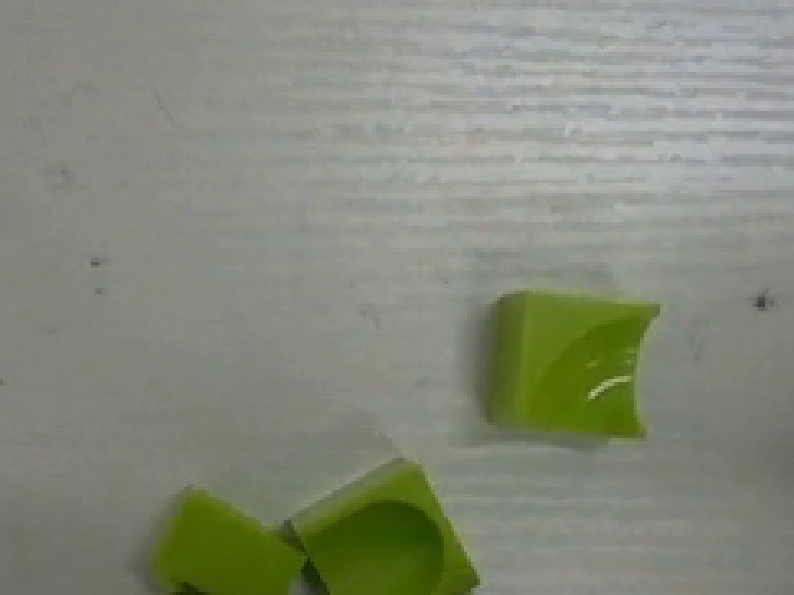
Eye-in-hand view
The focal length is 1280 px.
Query: Sharing only one half of the picture, left or right, which half would mostly leave out the lime green brick at <563, 348>?
Result: Left.
Query: If you cut out the green lego at <220, 554> and the lime green brick at <563, 348> and pasted them in a row keeping their left-to-right order, which would be leftmost, the green lego at <220, 554> or the lime green brick at <563, 348>?
Result: The green lego.
Query: If the image is covered over from the bottom upward, is the lime green brick at <563, 348> hidden before the green lego at <220, 554>?
Result: No.
